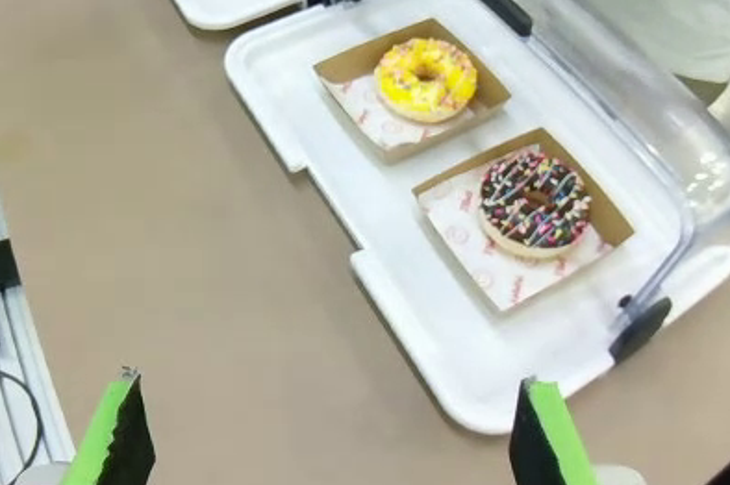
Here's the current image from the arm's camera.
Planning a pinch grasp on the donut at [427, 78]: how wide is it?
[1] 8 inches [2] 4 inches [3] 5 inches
[2]
